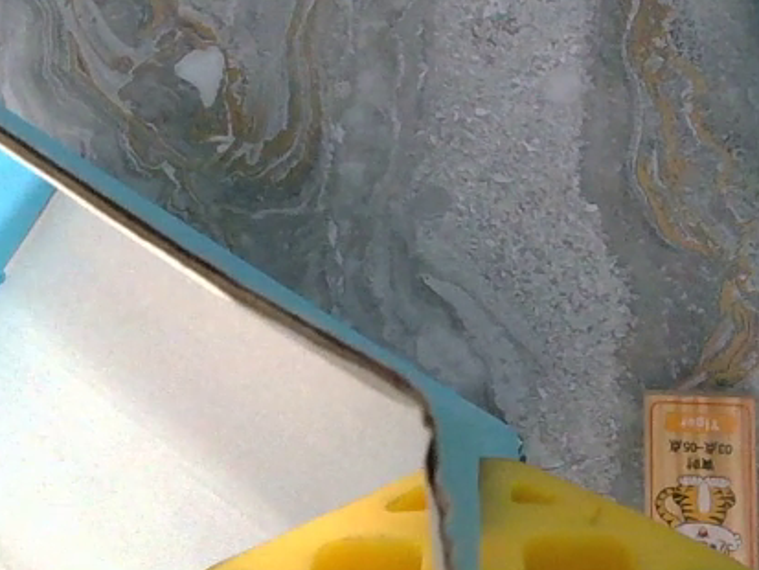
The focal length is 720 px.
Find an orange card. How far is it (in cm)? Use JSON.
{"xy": [701, 438], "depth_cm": 19.4}
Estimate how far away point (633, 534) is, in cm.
7.1
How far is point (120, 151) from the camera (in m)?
0.259
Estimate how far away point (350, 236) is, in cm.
23.7
